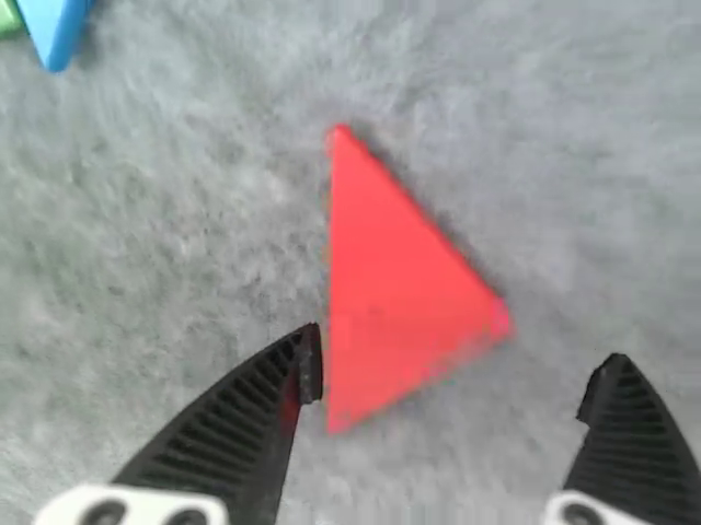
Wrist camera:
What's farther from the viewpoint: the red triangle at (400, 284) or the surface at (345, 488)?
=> The surface at (345, 488).
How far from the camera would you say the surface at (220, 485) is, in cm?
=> 8.0 cm.
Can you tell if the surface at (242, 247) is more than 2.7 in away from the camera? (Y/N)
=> Y.
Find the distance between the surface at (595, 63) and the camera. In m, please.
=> 0.113 m.
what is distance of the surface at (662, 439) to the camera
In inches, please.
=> 3.5 in.
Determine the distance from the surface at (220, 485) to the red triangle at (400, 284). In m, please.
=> 0.072 m.
